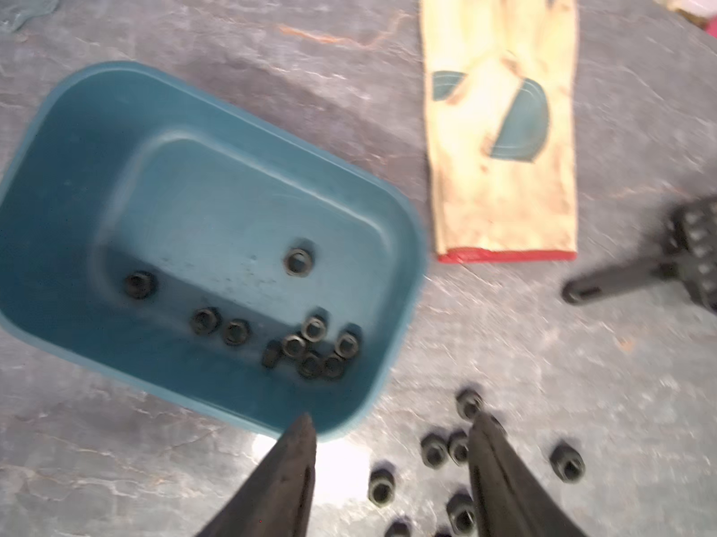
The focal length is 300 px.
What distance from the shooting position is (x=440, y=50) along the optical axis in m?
0.246

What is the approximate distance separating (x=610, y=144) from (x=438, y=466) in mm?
313

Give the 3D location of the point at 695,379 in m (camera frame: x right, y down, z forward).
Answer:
(0.324, 0.100, 0.260)

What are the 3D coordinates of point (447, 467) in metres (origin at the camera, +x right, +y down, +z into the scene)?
(0.077, 0.159, 0.253)

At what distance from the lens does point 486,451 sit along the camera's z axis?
7.3cm

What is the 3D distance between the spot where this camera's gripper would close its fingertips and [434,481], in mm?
206

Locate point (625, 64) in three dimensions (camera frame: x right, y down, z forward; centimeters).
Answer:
(25.8, -18.4, 26.2)

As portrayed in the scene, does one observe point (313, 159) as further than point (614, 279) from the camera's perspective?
No

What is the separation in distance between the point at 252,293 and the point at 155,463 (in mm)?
141

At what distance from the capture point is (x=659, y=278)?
24.5 centimetres

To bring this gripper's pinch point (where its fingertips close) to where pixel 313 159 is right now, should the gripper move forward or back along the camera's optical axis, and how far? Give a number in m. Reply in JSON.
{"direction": "forward", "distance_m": 0.106}

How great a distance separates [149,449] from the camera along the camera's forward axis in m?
0.251

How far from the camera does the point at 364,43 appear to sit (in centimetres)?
25.6

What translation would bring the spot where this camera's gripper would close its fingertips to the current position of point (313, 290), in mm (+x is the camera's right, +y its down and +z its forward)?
(-45, -33, 154)

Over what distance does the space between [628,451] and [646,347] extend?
9.1cm

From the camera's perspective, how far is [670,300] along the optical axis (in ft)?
0.850

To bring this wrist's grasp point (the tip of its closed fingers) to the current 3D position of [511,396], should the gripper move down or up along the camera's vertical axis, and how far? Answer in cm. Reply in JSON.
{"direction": "down", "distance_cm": 5.6}

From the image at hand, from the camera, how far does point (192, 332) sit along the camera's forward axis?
24.8 centimetres

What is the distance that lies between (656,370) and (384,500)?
273 mm

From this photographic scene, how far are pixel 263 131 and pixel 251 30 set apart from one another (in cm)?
12.0

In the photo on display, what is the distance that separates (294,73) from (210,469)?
30.5 centimetres

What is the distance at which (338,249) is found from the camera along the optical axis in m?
0.250

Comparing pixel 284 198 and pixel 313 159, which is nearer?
pixel 313 159

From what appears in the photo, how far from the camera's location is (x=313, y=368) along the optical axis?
0.246 m

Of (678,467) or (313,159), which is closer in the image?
(313,159)
